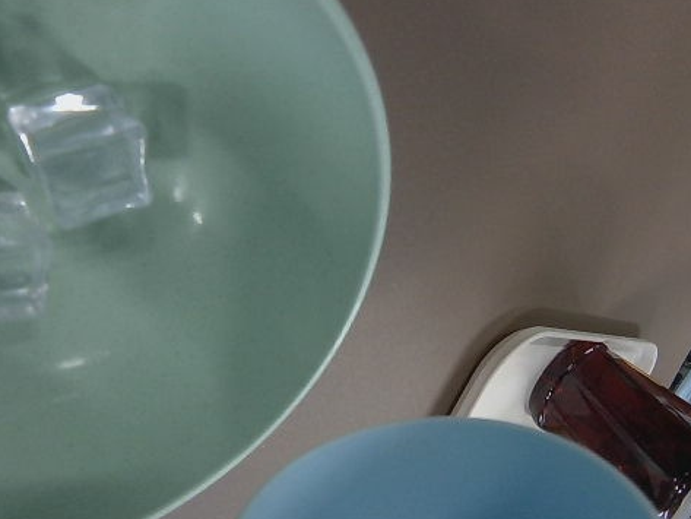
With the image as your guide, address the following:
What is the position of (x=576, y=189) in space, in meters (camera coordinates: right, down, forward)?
(0.111, -0.034, 0.322)

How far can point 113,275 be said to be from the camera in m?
0.187

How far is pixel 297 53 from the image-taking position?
0.485 feet

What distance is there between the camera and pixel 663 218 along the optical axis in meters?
0.402

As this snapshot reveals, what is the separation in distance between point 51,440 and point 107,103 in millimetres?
85

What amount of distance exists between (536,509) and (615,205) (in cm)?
23.7

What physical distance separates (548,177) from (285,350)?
0.576 ft

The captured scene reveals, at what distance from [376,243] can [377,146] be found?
0.076 feet

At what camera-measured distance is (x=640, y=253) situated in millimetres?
405

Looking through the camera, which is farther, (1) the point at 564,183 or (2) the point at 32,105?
(1) the point at 564,183

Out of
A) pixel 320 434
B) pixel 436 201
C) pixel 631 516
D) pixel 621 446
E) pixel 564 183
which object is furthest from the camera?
pixel 621 446

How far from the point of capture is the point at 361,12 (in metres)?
0.201

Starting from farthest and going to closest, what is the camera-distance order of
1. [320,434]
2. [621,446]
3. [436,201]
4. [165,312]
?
[621,446] → [320,434] → [436,201] → [165,312]

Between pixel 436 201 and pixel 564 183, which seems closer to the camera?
pixel 436 201

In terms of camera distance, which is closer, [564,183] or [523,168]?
[523,168]

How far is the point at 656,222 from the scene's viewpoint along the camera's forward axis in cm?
39.8

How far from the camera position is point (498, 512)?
16.2 centimetres

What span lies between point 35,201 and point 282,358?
0.070 meters

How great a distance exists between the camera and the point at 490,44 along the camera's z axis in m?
0.240

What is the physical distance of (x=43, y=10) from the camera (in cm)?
14.9

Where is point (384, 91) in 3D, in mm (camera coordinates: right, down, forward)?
(13, -54, 221)

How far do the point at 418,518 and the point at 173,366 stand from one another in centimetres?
7.9

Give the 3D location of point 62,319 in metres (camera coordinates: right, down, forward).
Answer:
(-0.075, 0.016, 0.185)
